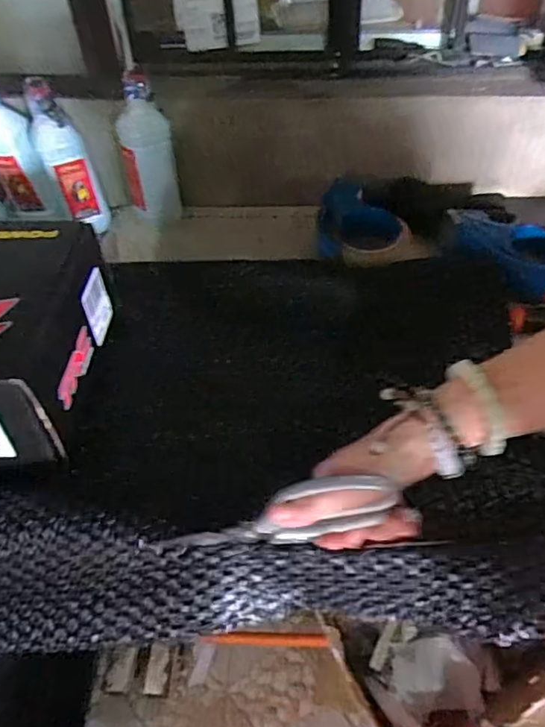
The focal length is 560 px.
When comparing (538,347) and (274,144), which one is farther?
(274,144)

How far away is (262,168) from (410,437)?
0.55 meters

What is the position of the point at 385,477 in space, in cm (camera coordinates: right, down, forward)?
(7.0, 7.1, 35.0)

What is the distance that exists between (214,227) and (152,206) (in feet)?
0.31

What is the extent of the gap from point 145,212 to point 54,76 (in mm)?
195

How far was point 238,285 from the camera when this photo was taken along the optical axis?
688 millimetres

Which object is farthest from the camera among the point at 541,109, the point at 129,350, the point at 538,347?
the point at 541,109

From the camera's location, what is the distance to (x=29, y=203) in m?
0.80

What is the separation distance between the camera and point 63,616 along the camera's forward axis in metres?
0.45

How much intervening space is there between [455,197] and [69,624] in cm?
71.3

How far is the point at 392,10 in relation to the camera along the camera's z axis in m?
0.78

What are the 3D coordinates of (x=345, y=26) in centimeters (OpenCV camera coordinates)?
(10.3, -47.5, 76.6)

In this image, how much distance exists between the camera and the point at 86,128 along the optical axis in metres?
0.75

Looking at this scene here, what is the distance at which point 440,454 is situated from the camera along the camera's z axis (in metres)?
0.35

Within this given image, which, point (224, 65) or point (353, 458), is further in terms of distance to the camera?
point (224, 65)

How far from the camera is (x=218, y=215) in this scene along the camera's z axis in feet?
2.74

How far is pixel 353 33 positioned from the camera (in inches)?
30.07

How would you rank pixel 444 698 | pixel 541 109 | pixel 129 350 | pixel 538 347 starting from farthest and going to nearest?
pixel 444 698 → pixel 541 109 → pixel 129 350 → pixel 538 347

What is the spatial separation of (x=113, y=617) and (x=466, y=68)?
0.77 m

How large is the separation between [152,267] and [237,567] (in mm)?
421

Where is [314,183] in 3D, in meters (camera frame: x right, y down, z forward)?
(0.062, -0.267, 0.819)

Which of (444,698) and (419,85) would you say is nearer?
(419,85)

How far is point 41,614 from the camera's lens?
0.46m
